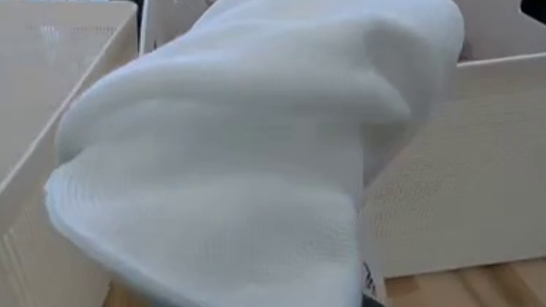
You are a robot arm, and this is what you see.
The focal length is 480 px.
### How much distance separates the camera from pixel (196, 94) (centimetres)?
8.1 centimetres

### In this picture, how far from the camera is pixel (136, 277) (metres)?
0.067 metres

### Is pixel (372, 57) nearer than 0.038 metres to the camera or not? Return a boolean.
False

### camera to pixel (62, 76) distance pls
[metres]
0.469 metres

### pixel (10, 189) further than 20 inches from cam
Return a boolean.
False

